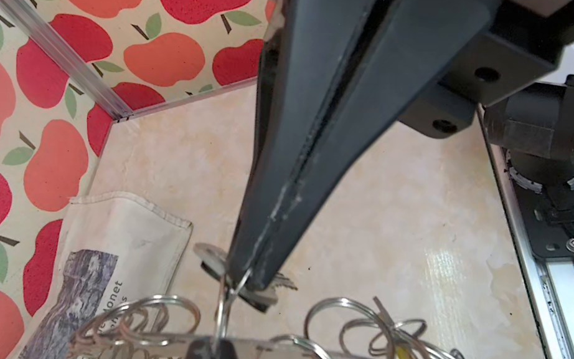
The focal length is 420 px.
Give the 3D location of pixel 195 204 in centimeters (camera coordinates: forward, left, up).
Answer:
(70.4, 16.0, -3.7)

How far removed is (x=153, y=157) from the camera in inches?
31.68

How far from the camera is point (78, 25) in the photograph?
2.536ft

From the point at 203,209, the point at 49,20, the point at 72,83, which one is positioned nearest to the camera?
the point at 203,209

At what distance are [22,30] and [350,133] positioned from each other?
89.9 cm

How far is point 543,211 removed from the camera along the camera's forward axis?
0.505 meters

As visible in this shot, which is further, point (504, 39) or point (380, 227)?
point (380, 227)

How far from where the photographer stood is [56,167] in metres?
0.806

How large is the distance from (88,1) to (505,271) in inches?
29.92

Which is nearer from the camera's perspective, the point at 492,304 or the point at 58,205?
the point at 492,304

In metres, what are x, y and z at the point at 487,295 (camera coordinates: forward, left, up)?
(0.494, -0.197, -0.106)

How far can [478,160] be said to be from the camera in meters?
0.564

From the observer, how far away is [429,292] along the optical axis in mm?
515

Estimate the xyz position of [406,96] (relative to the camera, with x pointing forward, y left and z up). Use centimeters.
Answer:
(9.7, -2.5, 1.8)

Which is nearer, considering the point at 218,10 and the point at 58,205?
the point at 218,10

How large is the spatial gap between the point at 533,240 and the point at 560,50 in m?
0.419

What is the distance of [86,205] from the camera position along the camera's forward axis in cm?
72.2

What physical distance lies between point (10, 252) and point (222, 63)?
0.525 metres

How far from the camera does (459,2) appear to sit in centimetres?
9.7

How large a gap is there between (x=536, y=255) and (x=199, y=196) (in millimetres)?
456

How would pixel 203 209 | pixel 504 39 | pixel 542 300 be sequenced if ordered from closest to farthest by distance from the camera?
pixel 504 39
pixel 542 300
pixel 203 209

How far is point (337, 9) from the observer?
9.3 centimetres

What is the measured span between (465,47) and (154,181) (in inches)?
28.89
